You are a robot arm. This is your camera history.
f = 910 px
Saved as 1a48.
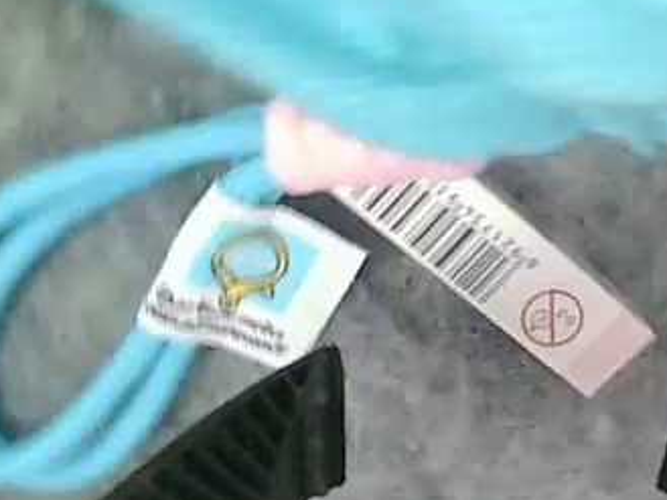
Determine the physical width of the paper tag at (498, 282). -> 0.6 inches
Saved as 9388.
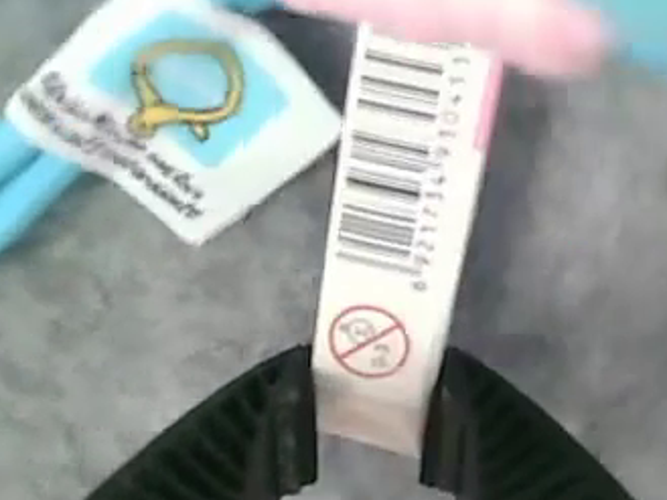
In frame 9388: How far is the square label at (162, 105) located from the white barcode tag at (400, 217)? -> 1.2 inches
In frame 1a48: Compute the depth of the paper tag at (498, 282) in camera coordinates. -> 5.7 inches
